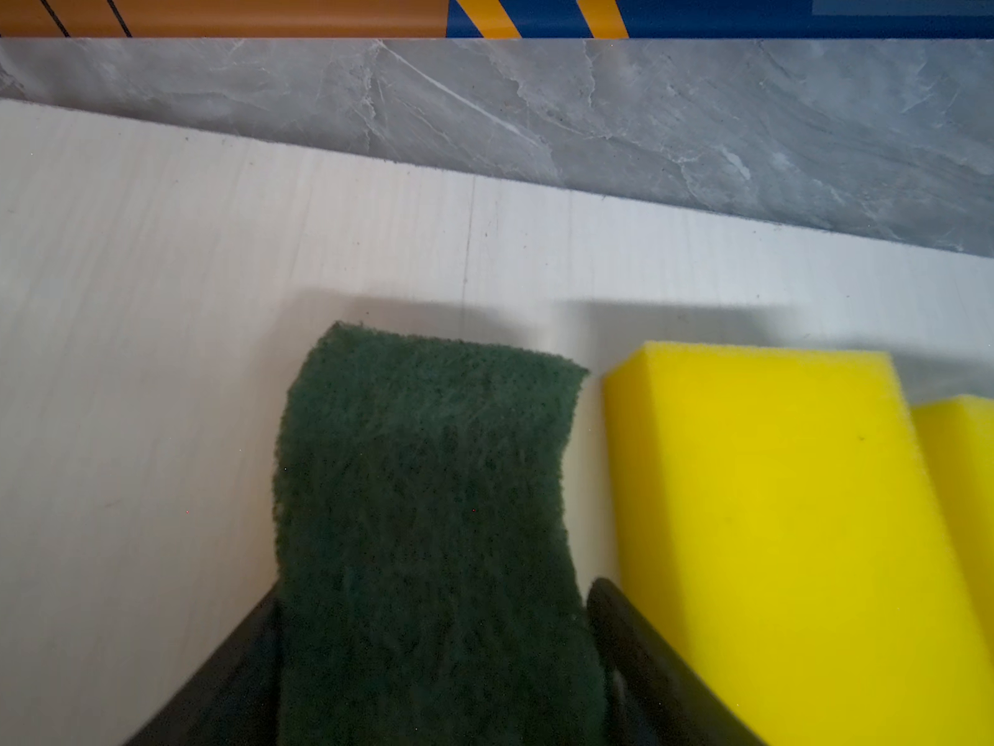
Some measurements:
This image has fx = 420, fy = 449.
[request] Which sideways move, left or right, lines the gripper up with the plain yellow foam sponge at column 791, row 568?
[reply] right
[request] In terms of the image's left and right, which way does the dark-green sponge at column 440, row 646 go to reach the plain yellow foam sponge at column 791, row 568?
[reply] right
